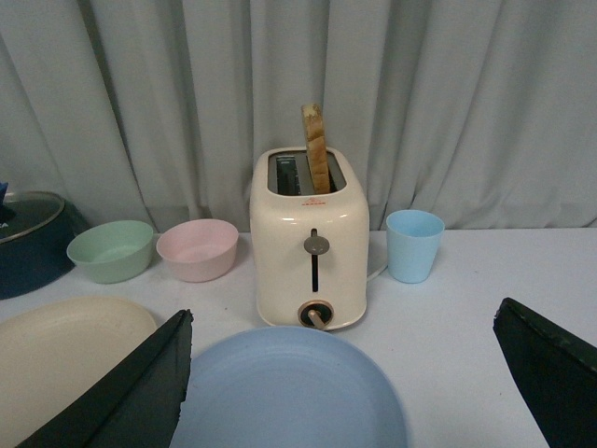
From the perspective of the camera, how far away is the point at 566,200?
1.943ft

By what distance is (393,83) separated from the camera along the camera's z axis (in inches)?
19.60

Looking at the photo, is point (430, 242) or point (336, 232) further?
point (430, 242)

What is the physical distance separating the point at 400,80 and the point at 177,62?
29.6 centimetres

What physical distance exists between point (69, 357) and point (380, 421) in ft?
1.107

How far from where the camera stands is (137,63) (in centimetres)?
48.5

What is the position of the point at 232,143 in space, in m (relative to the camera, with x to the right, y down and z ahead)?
(-0.093, -0.120, 0.523)

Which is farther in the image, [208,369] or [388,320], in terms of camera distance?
[388,320]

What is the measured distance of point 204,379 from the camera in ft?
1.215

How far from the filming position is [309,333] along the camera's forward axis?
0.402 meters

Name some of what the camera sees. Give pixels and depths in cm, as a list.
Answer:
- light blue plate (290, 391): 36.3 cm

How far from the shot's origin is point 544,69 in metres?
0.479

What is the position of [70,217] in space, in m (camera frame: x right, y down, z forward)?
(-0.375, -0.017, 0.604)

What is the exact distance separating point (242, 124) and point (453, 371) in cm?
40.1

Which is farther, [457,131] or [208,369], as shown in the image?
[457,131]

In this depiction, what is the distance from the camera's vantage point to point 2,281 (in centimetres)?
48.7

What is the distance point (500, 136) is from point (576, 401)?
0.548 m

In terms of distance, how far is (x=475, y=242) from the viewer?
0.602 meters
